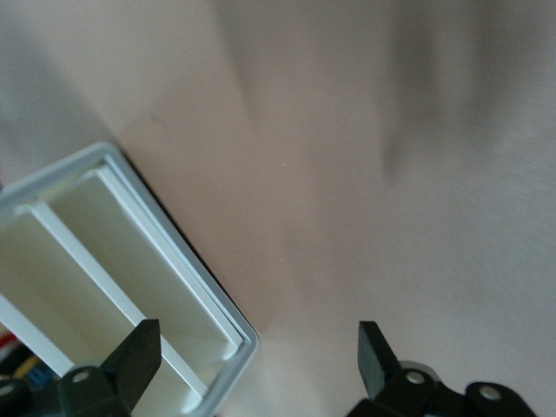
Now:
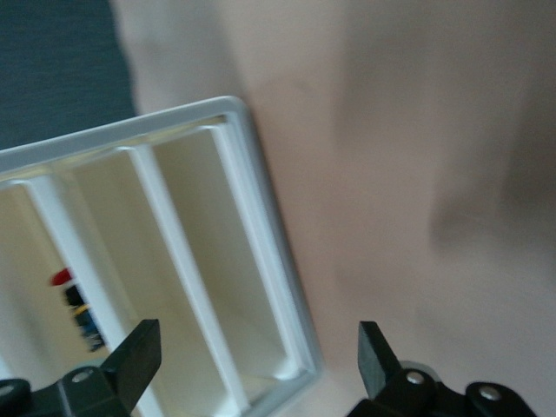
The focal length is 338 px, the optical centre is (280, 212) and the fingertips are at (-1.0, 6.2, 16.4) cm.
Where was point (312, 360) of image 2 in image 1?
[245, 333]
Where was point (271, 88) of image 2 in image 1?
[133, 127]
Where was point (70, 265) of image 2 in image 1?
[5, 326]
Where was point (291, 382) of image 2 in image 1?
[235, 358]
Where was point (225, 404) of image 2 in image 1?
[188, 396]
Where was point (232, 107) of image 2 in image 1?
[106, 150]
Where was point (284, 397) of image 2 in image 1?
[235, 371]
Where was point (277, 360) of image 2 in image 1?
[220, 347]
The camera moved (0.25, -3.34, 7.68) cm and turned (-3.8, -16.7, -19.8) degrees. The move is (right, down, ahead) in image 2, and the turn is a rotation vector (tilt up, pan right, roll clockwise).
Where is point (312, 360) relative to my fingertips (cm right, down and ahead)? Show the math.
In image 1: (245, 333)
Lens distortion: small
With the camera's turn undone = (245, 333) rotated by (3.8, 16.7, 19.8) degrees = (308, 306)
Parallax in y = 306 - 360 = -54 px
Pixels from centre = 306 - 212 = 94 px
Depth = (focal length * move down - pixels from centre * move ahead) / parallax = (338 * (-3.34) - 94 * 7.68) / (-54) = (-1128.92 - 721.92) / (-54) = -1850.84 / (-54) = 34.3 cm
Right of the camera ≈ 3.2 cm
Down from the camera ≈ 15.2 cm
Offset = (right, down, depth) - fingertips = (3.2, 15.2, 34.3) - (-1.0, 6.2, 16.4) = (4.2, 9.0, 17.9) cm
Would closing now pinch that exact spot? no
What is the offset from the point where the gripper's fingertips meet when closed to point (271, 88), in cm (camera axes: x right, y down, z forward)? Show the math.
In image 1: (133, 127)
Lens distortion: small
With the camera's turn undone = (133, 127) rotated by (3.8, 16.7, 19.8) degrees = (274, 83)
Parallax in y = 83 - 88 = -5 px, too small to triangulate
Depth by eye ≈ 23.9 cm
Right of the camera = (x - centre x) * depth / focal length = (271 - 280) * 23.9 / 338 = -0.6 cm
Down from the camera = (y - centre y) * depth / focal length = (88 - 212) * 23.9 / 338 = -8.8 cm
Offset = (right, down, depth) - fingertips = (-0.6, -8.8, 23.9) - (-1.0, 6.2, 16.4) = (0.4, -15.0, 7.5) cm
Would closing now pinch that exact spot? no
